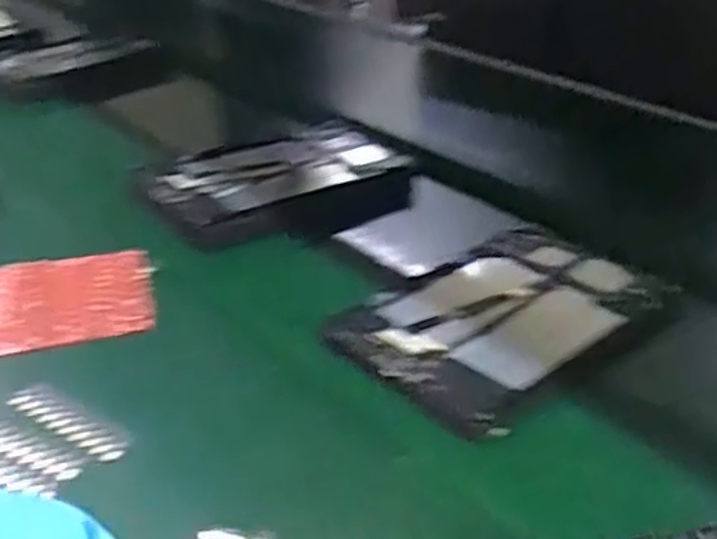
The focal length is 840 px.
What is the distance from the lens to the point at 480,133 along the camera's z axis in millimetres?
1207

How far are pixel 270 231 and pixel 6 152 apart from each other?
1.549ft

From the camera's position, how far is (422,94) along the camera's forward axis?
1.288m

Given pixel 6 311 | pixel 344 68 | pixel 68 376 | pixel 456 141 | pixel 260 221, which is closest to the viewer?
pixel 68 376

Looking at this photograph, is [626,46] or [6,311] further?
[626,46]

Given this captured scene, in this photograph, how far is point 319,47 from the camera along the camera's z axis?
4.632 ft

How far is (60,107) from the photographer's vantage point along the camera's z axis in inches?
45.84

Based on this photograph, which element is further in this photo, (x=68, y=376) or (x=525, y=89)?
(x=525, y=89)

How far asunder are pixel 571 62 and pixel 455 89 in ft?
1.068

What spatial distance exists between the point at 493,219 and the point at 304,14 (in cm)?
88.9

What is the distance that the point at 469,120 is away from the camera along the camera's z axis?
1241mm

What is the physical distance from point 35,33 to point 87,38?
80mm

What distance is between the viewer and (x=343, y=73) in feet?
4.344

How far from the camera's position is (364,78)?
4.361 feet

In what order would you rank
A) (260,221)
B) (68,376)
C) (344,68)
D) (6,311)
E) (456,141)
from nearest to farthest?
(68,376)
(6,311)
(260,221)
(456,141)
(344,68)

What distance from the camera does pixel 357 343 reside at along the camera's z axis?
58.9 centimetres

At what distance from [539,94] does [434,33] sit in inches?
8.92

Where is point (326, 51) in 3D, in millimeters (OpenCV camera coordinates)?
(-51, -352, 1369)

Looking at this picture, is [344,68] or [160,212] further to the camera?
[344,68]

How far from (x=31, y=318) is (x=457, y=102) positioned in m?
0.804

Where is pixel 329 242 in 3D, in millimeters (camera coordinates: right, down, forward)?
(-26, -24, 766)

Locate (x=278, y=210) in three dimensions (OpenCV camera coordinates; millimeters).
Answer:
(-73, -54, 772)

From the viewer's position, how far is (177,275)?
68.2 centimetres
